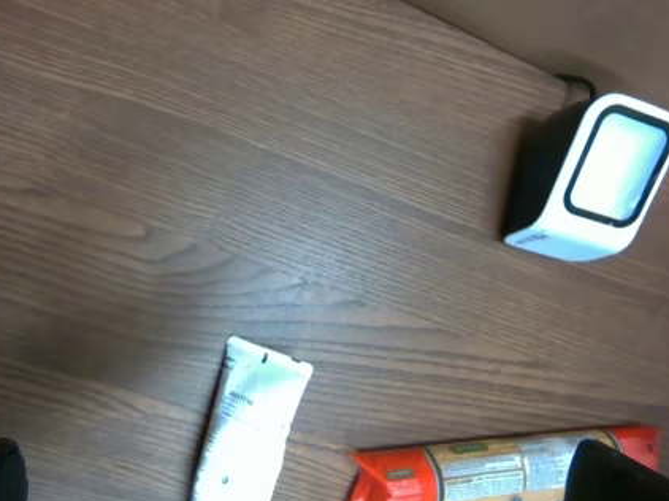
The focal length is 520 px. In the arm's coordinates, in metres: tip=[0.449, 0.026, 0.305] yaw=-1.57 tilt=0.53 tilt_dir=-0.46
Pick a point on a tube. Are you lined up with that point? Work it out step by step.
Tube: pixel (262, 382)
Spot straight below the gripper: (185, 337)
Gap right in the picture: about 0.057 m
Gap up in the picture: about -0.033 m
Picture right, in the arm's axes = (cos(yaw), sin(yaw)) = (cos(-1.57), sin(-1.57)) = (0.001, -1.000)
Picture up, in the arm's axes = (-sin(yaw), cos(yaw)) = (1.000, 0.001)
Move = gap right * picture right + gap up * picture up = 0.057 * (0.001, -1.000) + (-0.033) * (1.000, 0.001) = (-0.033, -0.057) m
Target = tip + move = (0.449, 0.026) + (-0.033, -0.057) = (0.416, -0.031) m
Distance to move = sqrt((-0.033)^2 + (-0.057)^2) = 0.066 m
Lined up (within 0.02 m)? 0.066 >= 0.02, so no
